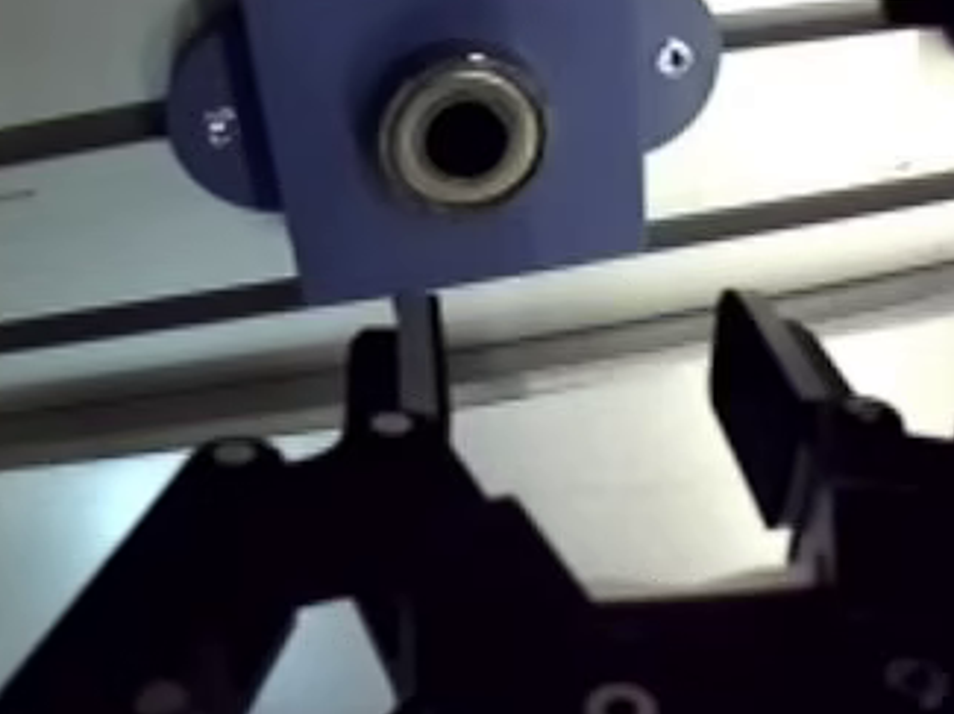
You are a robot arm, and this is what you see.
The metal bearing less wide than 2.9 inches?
Yes
